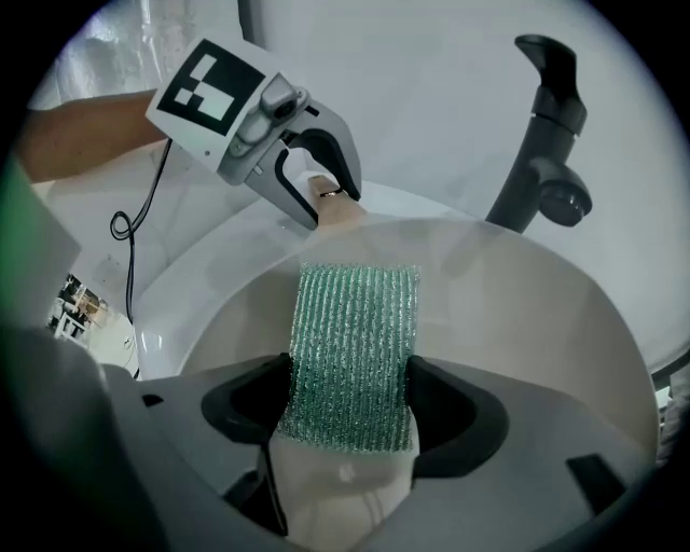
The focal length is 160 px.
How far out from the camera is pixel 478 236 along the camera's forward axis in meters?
0.123

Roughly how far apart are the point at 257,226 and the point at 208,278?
0.101m

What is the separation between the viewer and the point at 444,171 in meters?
0.188

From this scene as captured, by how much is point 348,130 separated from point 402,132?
0.385 feet

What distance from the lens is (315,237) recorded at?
13.7 cm

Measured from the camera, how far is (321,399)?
0.247 ft

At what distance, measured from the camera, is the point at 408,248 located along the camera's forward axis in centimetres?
14.4

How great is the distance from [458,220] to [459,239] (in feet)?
0.059

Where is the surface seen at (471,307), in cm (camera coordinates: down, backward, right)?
(3.0, -13.0, 11.7)

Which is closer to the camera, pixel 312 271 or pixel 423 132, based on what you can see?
pixel 312 271

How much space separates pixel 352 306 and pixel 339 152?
0.468 feet

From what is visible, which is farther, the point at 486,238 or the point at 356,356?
the point at 486,238

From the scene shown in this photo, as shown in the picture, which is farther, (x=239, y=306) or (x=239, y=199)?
(x=239, y=199)

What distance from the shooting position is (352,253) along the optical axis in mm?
140

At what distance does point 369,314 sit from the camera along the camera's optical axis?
9.4 cm

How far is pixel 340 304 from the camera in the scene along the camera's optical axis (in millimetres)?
98

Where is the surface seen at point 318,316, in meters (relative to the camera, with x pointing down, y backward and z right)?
(0.025, -0.097, -0.018)

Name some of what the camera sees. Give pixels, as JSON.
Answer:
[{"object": "faucet", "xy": [543, 141]}, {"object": "green mesh scrubber", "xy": [353, 355]}, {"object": "black cable", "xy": [132, 250]}]
